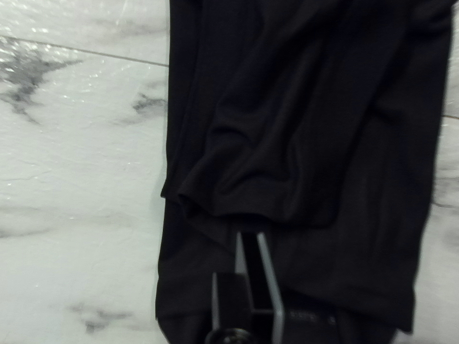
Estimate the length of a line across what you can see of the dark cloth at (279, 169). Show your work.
Physical span ≈ 18.4 cm
Edge pixels: (168, 164), (433, 176)
Span in pixels = sqrt((433 - 168)^2 + (176 - 164)^2) = 265 px
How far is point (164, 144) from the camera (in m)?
0.36
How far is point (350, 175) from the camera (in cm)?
34.6
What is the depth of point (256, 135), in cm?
32.2
